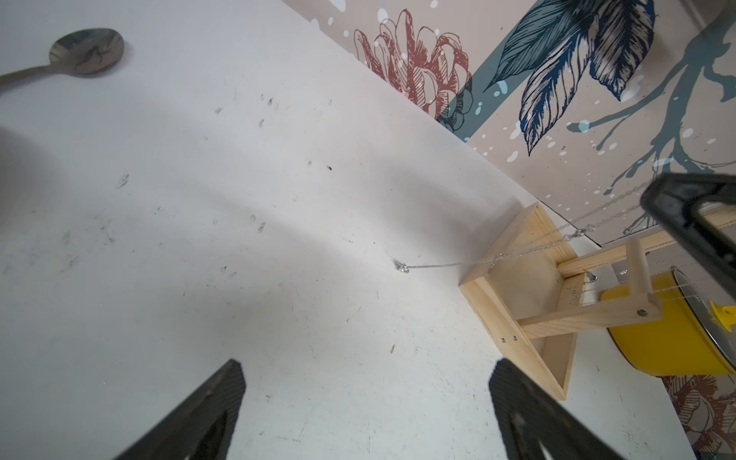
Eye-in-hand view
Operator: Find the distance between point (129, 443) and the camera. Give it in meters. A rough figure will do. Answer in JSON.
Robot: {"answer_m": 0.14}
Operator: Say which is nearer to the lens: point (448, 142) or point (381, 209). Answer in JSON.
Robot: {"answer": "point (381, 209)"}
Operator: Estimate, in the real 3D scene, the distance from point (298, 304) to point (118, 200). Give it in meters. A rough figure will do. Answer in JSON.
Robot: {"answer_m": 0.14}
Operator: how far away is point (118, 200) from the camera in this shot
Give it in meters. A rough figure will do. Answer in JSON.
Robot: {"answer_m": 0.18}
